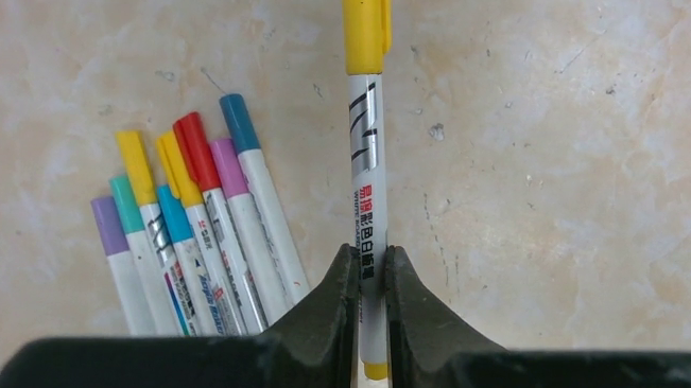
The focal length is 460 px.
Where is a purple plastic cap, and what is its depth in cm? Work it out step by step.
Location: (115, 246)
Opposite edges: (100, 197), (117, 253)
Size in pixels = √((117 − 100)² + (253 − 197)²) = 59 px
True size ≈ 3.0 cm
Distance from the camera = focal length × true size ÷ size in pixels = 460 × 3.0 ÷ 59 = 23.4 cm
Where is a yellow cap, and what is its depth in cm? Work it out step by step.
Location: (127, 138)
Opposite edges: (126, 132), (147, 204)
Size in pixels = √((147 − 126)² + (204 − 132)²) = 75 px
True size ≈ 3.9 cm
Distance from the camera = focal length × true size ÷ size in pixels = 460 × 3.9 ÷ 75 = 23.9 cm
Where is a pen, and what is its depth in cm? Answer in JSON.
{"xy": [365, 77], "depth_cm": 12.8}
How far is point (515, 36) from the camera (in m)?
0.233
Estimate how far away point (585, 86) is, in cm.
23.2
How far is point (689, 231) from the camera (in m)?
0.232
